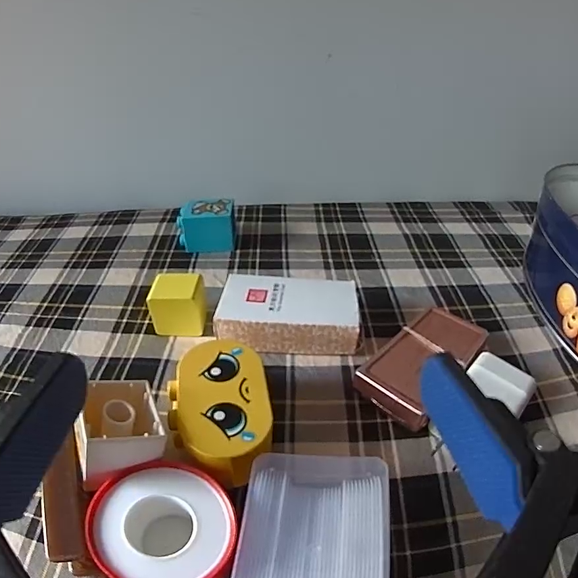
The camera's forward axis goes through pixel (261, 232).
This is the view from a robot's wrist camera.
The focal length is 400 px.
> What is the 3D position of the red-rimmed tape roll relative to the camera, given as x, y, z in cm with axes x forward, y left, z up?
(12.9, 3.7, -11.5)
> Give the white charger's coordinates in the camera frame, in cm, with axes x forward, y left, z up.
(15.4, -11.6, -6.6)
